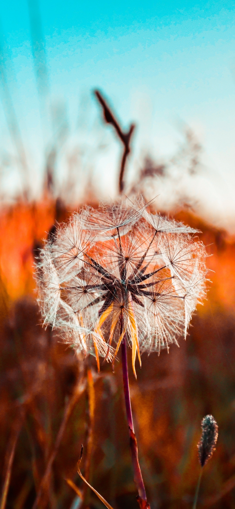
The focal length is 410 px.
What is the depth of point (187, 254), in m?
0.239
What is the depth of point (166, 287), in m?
0.222
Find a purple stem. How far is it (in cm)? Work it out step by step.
Location: (130, 426)
Edge pixels: (124, 336), (141, 505)
Size in the image = √((141 − 124)² + (505 − 336)²) = 170 px
Physical size ≈ 6.6 cm
Depth = focal length × physical size ÷ size in the image = 410 × 6.6 ÷ 170 = 15.9 cm
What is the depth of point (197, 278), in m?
0.227
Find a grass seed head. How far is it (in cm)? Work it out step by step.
Location: (207, 439)
Edge pixels: (203, 466), (211, 415)
Size in the image = √((211 − 203)² + (466 − 415)²) = 52 px
Physical size ≈ 2.2 cm
Depth = focal length × physical size ÷ size in the image = 410 × 2.2 ÷ 52 = 17.3 cm
